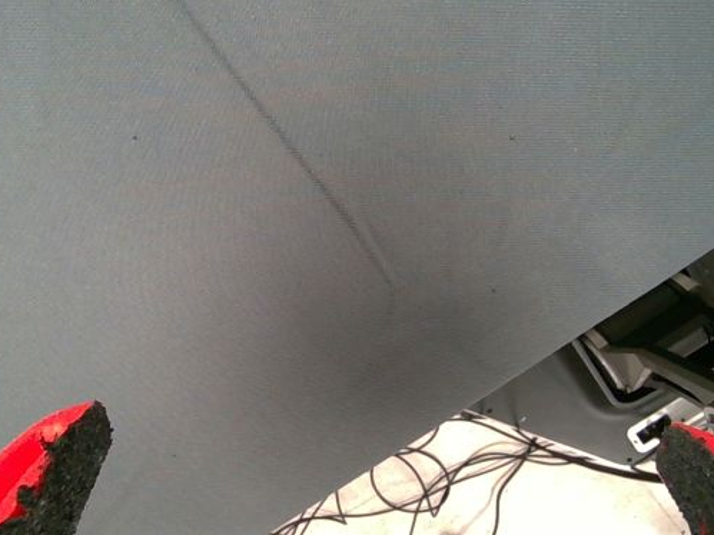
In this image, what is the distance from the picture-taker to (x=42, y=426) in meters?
0.08

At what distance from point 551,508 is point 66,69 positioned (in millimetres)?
1475

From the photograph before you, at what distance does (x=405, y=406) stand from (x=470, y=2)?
16.4 cm

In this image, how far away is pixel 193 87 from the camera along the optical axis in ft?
0.67

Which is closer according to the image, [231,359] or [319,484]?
[231,359]

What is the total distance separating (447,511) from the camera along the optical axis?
4.404 ft

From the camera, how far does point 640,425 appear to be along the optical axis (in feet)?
3.05

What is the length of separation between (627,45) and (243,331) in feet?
0.61

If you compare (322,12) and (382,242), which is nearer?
(322,12)

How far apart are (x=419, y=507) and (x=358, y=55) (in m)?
1.32

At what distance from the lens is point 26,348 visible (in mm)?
224

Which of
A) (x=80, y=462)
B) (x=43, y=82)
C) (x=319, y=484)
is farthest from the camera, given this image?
(x=319, y=484)

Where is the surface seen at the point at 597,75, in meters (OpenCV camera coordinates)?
(0.091, -0.073, 0.218)

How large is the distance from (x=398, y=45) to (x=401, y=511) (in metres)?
1.32

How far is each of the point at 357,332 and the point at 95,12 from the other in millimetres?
154

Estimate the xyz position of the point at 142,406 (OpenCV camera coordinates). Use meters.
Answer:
(-0.094, 0.061, 0.236)

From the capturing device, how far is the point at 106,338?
227mm

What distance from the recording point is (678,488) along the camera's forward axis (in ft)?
0.30

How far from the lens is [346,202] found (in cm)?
22.1

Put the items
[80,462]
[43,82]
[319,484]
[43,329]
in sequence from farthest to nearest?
[319,484], [43,329], [43,82], [80,462]

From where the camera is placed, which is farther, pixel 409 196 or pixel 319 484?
pixel 319 484

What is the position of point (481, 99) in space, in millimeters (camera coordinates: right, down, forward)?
(47, -63, 216)

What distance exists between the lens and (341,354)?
0.782 feet
